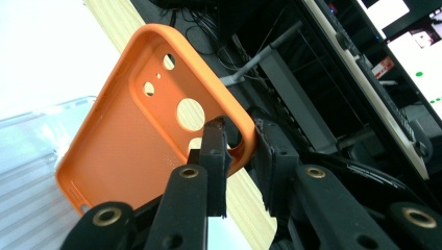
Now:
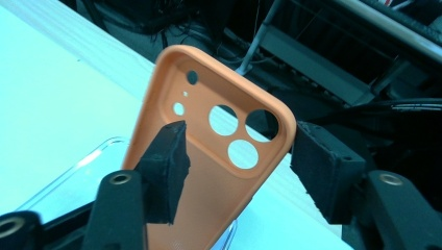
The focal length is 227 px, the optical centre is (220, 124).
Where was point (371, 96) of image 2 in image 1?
[334, 149]
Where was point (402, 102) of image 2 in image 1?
[357, 165]
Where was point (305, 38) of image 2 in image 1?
[301, 74]
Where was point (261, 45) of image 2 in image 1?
[260, 63]
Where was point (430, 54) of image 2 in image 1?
[392, 133]
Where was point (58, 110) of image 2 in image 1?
[43, 45]
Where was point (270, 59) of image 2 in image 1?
[263, 80]
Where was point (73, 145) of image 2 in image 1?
[46, 85]
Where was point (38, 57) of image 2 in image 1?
out of view
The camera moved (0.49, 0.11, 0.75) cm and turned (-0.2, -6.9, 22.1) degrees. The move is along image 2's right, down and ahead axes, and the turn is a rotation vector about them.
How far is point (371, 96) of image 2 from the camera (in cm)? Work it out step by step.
In image 1: (334, 149)
Lens distortion: small
With the camera's turn undone = (334, 149) rotated by (0.2, 6.9, -22.1) degrees = (371, 97)
Parallax in y = 97 - 96 = 1 px, too small to triangulate
Depth ≈ 131.0 cm
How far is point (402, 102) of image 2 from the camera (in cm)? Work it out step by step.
In image 1: (357, 165)
Lens distortion: small
With the camera's turn undone = (357, 165) rotated by (0.2, 6.9, -22.1) degrees = (403, 103)
Parallax in x = 403 - 402 = 1 px, too small to triangulate
Depth ≈ 39.4 cm
